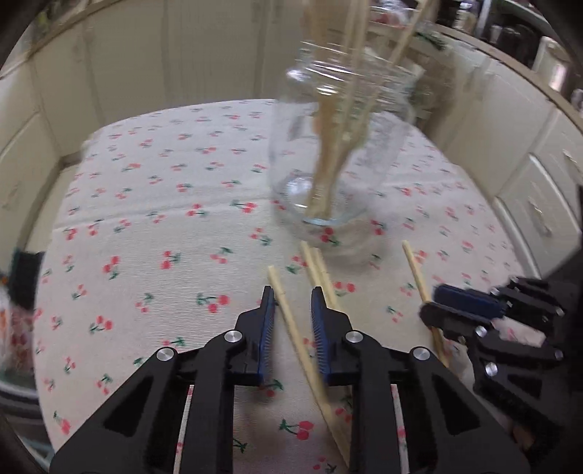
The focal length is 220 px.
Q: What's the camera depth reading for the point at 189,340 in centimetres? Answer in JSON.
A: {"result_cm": 10.9}
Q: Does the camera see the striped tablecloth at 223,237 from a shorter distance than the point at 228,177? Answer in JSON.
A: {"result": null}
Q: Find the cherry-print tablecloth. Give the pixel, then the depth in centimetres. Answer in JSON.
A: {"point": [145, 204], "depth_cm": 15.6}
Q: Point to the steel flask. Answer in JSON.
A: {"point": null}
